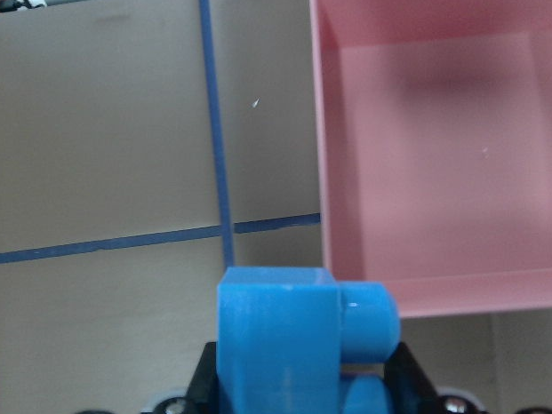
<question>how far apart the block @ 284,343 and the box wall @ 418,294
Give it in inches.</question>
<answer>9.7in</answer>
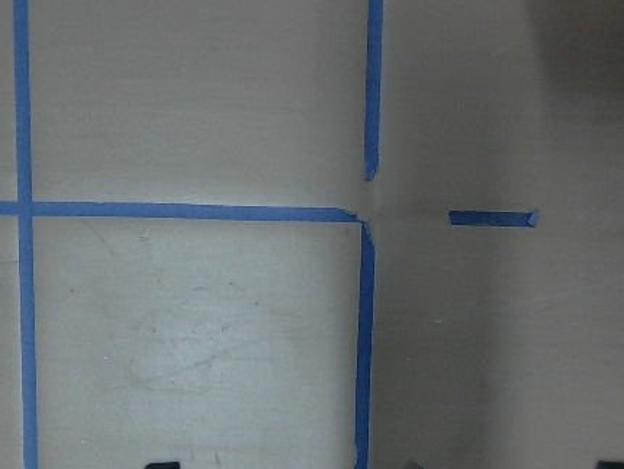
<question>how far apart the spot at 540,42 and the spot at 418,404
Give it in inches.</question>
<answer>10.6in</answer>
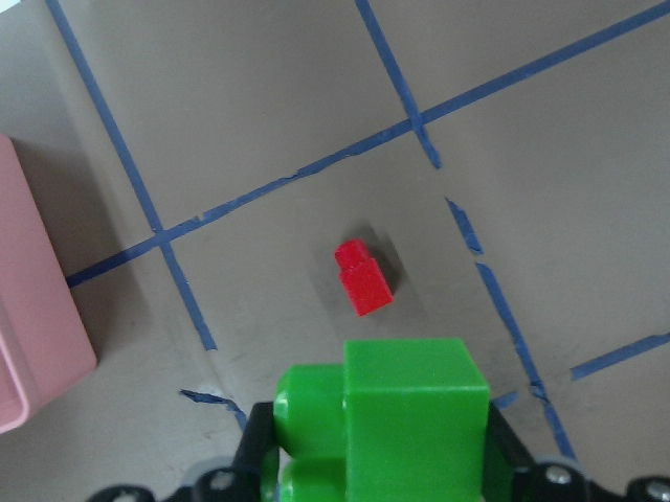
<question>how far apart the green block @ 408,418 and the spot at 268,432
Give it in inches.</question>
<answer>1.6in</answer>
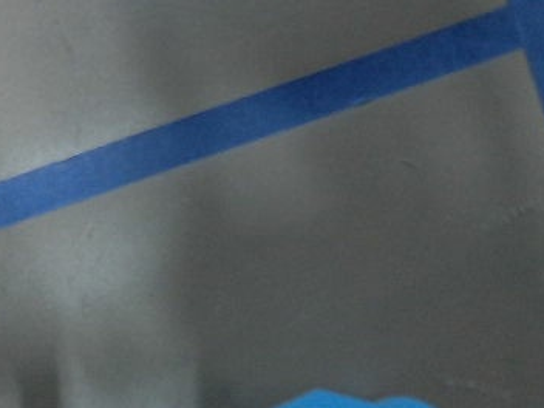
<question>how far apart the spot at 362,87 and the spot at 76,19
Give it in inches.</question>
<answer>2.6in</answer>
